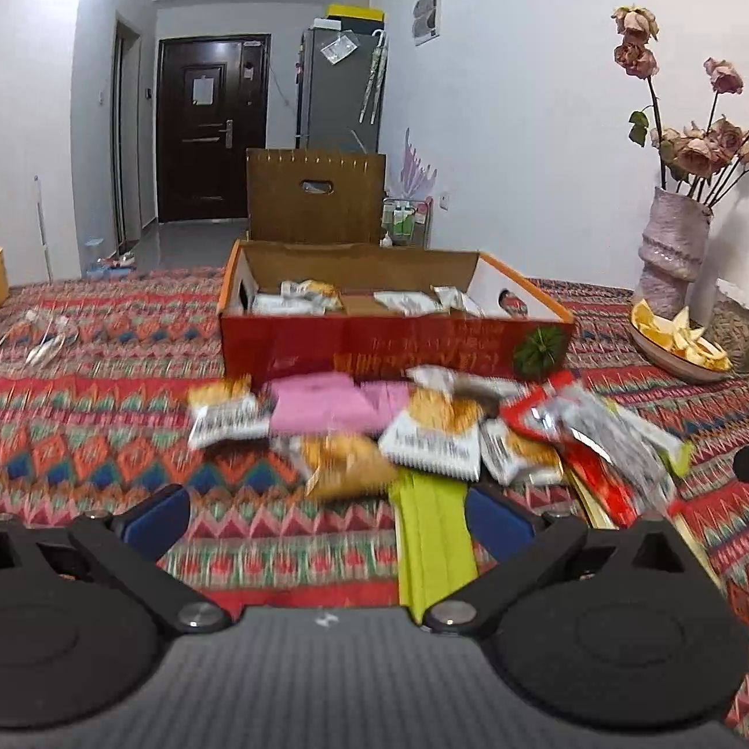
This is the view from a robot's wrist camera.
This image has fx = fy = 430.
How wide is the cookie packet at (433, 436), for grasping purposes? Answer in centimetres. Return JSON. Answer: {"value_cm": 5.9}
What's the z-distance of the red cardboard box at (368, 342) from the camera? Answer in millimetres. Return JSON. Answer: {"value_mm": 343}
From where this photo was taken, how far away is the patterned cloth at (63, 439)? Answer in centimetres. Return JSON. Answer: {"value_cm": 28.0}
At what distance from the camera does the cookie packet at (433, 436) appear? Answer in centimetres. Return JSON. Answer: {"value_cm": 27.2}
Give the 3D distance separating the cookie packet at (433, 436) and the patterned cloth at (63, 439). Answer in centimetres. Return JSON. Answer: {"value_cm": 26.8}
